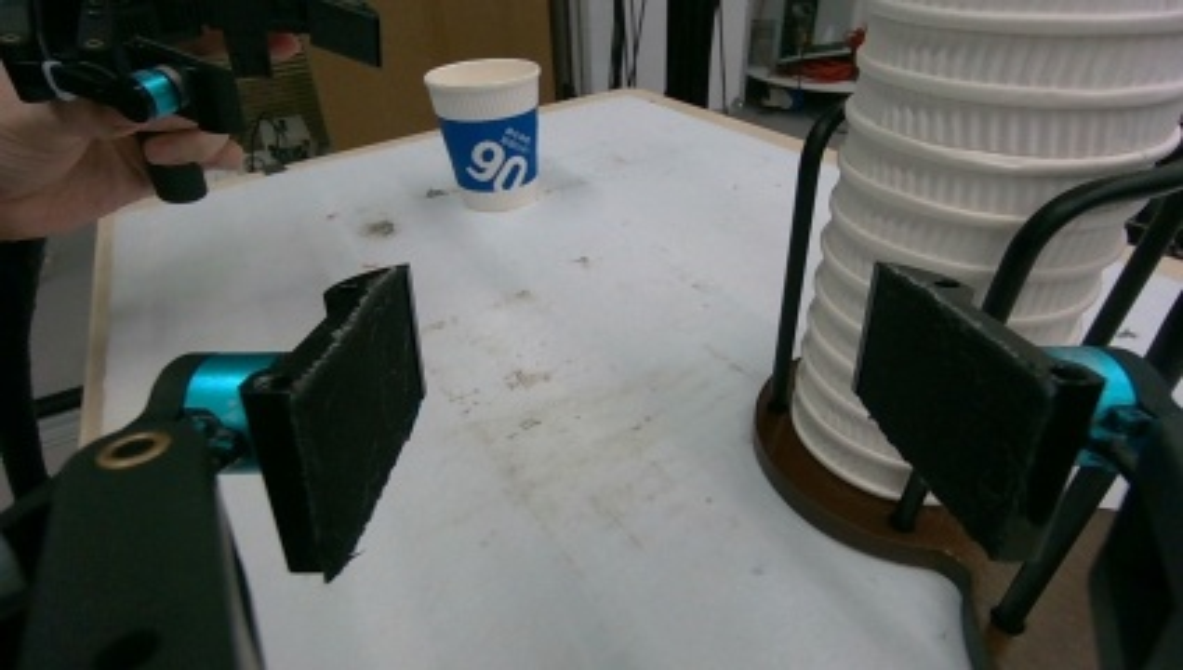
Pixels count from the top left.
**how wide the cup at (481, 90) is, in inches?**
Probably around 2.5 in.

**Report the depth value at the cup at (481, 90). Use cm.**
Its depth is about 39.0 cm.

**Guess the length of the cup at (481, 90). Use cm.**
Around 11.6 cm, longest side.

